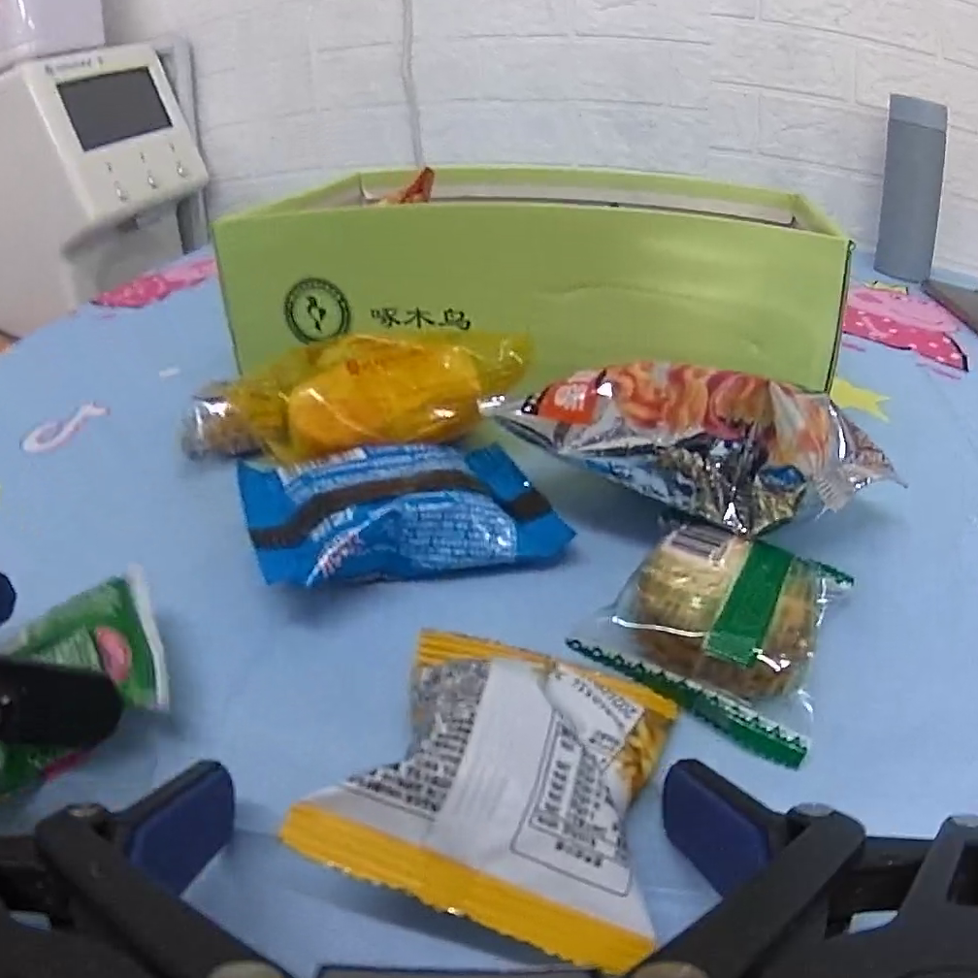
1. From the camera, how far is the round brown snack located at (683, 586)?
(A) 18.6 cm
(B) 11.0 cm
(A)
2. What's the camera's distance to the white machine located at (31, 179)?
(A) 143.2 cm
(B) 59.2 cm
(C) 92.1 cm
(B)
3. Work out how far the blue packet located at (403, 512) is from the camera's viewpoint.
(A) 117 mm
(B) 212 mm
(B)
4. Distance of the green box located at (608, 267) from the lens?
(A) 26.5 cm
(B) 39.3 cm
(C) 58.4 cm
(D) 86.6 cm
(A)
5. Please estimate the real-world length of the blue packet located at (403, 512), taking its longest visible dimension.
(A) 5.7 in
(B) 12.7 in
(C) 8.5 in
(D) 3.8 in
(D)
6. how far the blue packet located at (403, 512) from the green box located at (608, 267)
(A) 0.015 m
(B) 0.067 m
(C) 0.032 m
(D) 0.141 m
(D)
